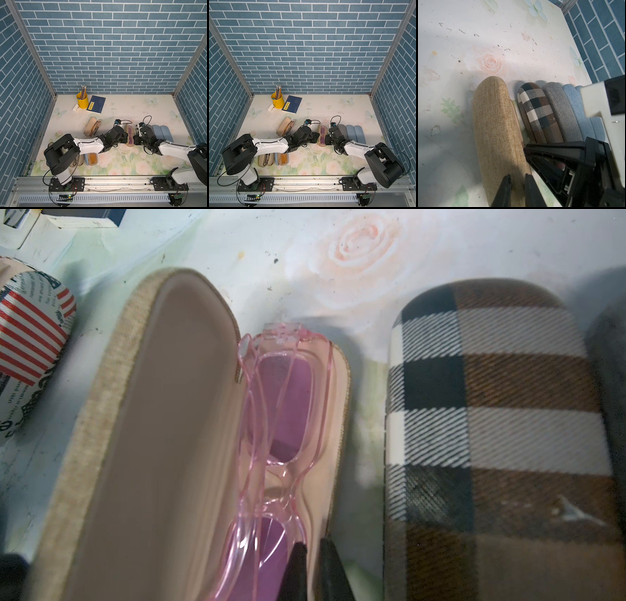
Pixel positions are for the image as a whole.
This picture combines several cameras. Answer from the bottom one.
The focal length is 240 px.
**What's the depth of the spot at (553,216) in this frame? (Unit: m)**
Estimated at 0.118 metres.

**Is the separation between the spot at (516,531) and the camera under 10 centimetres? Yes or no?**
yes

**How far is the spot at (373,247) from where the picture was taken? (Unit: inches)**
5.7 inches or so.

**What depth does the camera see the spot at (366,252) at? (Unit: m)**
It's roughly 0.147 metres from the lens.

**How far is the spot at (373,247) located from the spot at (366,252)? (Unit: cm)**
Best guess: 0.5 centimetres.

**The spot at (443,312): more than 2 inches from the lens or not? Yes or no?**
yes

